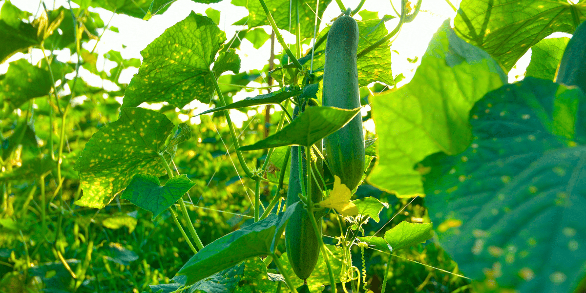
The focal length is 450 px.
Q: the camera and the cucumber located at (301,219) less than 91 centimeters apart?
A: yes
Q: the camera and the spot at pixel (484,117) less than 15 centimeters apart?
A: no
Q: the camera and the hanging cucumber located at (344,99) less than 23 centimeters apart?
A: no
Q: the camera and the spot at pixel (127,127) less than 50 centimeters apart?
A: no
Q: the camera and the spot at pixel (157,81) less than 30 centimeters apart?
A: no
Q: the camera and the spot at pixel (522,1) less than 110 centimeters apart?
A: yes
